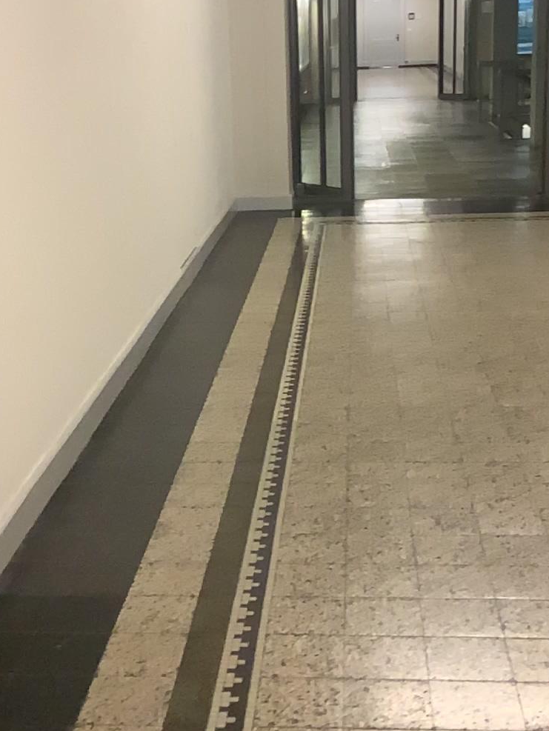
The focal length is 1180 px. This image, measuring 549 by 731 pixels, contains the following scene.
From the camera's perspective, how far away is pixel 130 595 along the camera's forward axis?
3.28 m

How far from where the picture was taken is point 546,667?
9.41ft

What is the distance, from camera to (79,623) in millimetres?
3125

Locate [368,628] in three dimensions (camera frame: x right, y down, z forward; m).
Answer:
(0.24, 0.67, 3.07)

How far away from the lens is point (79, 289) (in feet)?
15.0

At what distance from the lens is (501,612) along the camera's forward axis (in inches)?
123

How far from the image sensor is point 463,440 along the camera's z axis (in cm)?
436

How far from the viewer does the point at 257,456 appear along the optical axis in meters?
4.26

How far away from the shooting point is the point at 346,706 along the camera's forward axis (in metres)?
2.73

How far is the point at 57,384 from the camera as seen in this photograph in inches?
169

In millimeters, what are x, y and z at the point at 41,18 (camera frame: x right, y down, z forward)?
(-815, -1214, 4039)
